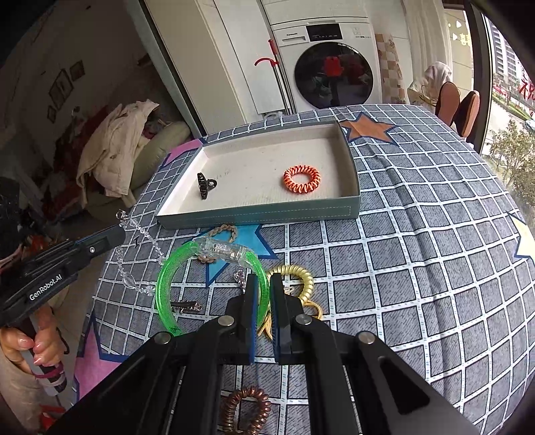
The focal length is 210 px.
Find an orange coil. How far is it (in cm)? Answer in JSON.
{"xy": [303, 187], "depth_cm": 26.6}
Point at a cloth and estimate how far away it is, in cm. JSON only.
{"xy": [112, 148], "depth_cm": 87.1}
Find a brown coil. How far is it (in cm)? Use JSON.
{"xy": [231, 402], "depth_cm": 12.4}
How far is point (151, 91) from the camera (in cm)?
102.8
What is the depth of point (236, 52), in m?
0.92
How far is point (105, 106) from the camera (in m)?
1.22
